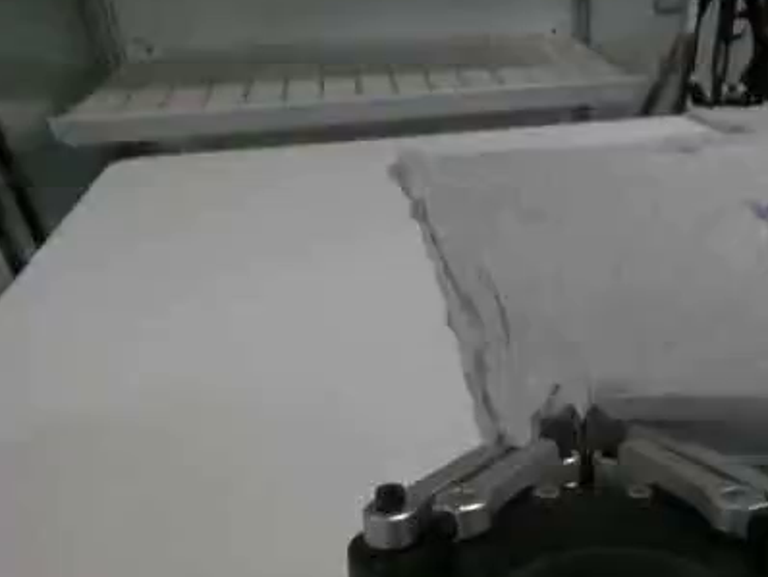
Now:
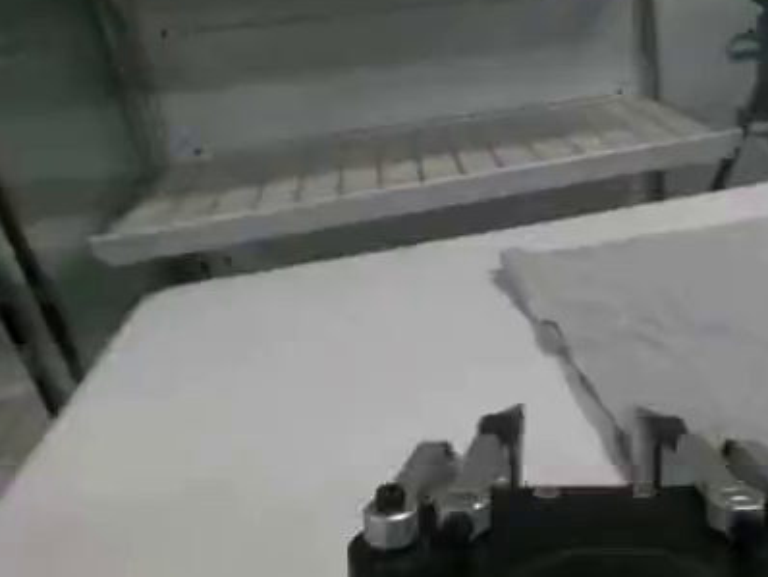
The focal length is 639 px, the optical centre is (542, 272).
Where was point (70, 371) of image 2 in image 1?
[34, 242]
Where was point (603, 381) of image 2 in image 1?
[447, 238]
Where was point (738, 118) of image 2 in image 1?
[660, 68]
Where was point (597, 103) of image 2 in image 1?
[531, 40]
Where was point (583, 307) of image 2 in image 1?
[451, 194]
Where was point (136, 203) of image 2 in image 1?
[91, 92]
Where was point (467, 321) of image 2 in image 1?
[364, 197]
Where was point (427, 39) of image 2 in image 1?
out of view
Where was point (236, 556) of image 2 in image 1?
[185, 314]
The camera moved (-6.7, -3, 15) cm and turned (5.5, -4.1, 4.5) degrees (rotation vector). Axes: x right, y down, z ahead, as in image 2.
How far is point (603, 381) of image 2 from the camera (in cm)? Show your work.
Match in image 1: (447, 238)
Lens distortion: small
Corrected for the turn = (447, 238) rotated by (-5.5, 4.1, -4.5) degrees = (493, 305)
Parallax in x = 493 − 603 = -110 px
Pixels from centre = 493 − 542 = -49 px
Depth = (focal length × move right − pixels from centre × move ahead) / parallax = (639 × (-6.7) − (-49) × 15) / (-110) = (-4281.3 − (-735)) / (-110) = -3546.3 / (-110) = 32.2 cm
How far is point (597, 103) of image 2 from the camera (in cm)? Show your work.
Match in image 1: (531, 40)
Lens distortion: small
Corrected for the turn = (531, 40) rotated by (-5.5, 4.1, -4.5) degrees = (561, 107)
Parallax in x = 561 − 597 = -36 px
Pixels from centre = 561 − 542 = 19 px
Depth = (focal length × move right − pixels from centre × move ahead) / parallax = (639 × (-6.7) − 19 × 15) / (-36) = (-4281.3 − 285) / (-36) = -4566.3 / (-36) = 126.8 cm
